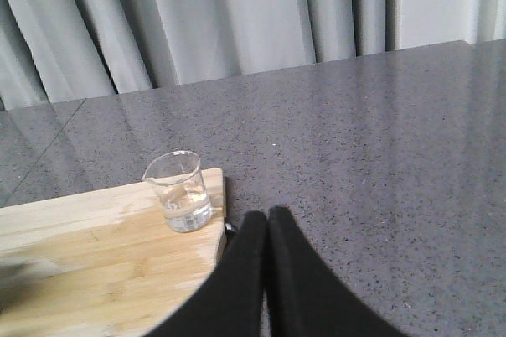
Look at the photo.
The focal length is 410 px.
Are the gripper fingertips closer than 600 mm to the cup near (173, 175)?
yes
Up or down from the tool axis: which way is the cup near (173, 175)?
down
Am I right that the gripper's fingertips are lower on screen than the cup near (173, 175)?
yes
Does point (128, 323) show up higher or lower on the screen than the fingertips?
lower
